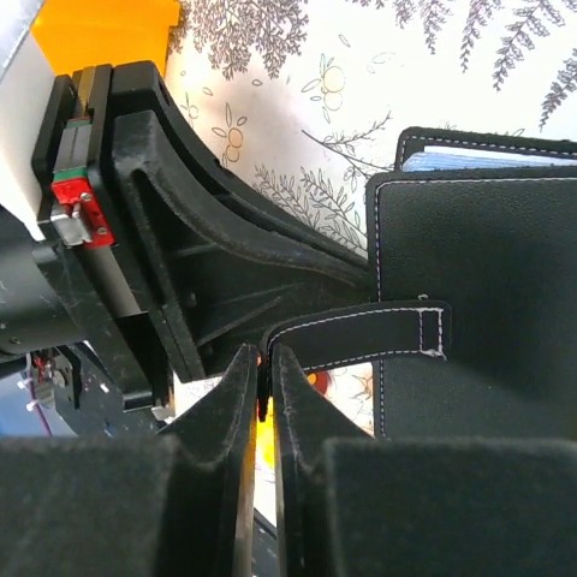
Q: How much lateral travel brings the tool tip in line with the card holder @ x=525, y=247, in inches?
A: right 3.0in
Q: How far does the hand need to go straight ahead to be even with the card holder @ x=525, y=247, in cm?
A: about 1.7cm
